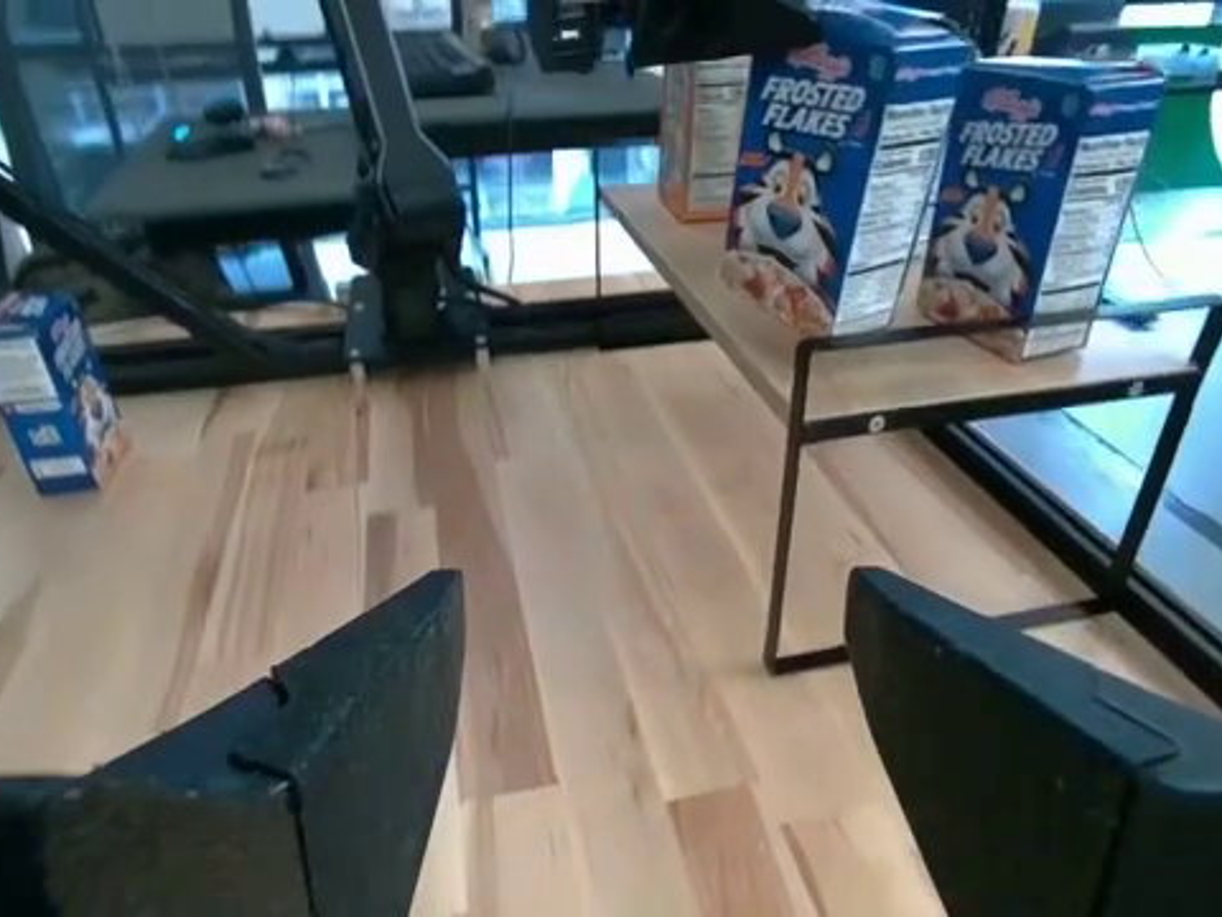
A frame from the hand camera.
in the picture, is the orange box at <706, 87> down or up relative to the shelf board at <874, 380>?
up
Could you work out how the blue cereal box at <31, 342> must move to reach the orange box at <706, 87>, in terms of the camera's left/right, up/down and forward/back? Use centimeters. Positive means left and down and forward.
[-42.4, -16.7, 2.2]
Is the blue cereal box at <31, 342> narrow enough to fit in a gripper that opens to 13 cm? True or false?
true
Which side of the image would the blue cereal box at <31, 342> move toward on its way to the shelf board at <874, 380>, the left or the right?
right
